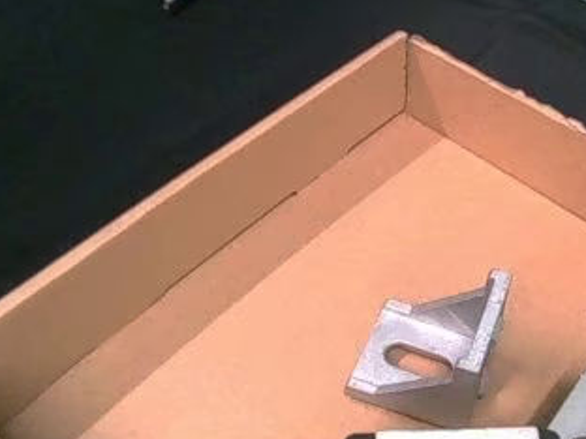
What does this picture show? A silver metal angle bracket with a slotted hole sits in an open cardboard box against a dark background.
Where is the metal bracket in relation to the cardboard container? Inside it, on the bottom
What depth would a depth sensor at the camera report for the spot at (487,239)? 27.2 cm
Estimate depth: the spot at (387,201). 28.8 cm
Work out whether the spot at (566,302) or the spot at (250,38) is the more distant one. the spot at (250,38)
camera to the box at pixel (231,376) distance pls 24.4 cm
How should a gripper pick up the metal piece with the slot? Grip firmly across an upright wall
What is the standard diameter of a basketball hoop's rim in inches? 18 inches
